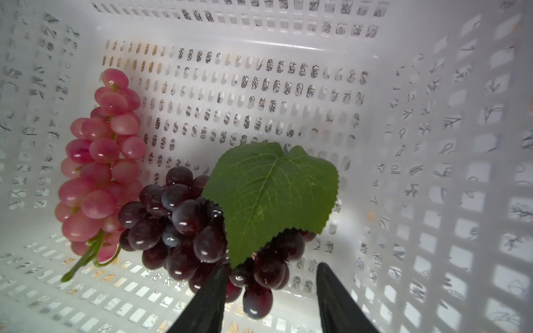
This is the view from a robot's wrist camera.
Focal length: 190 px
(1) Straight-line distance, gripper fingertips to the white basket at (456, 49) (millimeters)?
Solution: About 141 millimeters from the white basket.
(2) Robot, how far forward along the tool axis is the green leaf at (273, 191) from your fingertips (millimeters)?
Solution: Estimated 16 millimeters.
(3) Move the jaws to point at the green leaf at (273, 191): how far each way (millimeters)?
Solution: Approximately 2 millimeters right and 37 millimeters up.
